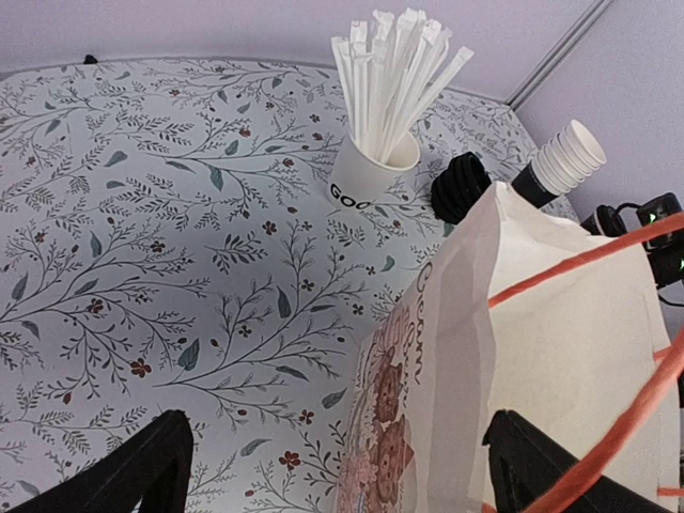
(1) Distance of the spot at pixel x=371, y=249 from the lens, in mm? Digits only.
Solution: 450
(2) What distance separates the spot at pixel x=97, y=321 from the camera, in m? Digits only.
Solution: 0.291
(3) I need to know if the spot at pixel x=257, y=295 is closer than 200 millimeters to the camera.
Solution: No.
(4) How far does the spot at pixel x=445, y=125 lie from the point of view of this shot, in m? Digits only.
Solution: 0.654
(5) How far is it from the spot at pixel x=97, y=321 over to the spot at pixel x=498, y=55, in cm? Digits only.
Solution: 89.5
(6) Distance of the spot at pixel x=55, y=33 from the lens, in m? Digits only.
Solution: 0.364
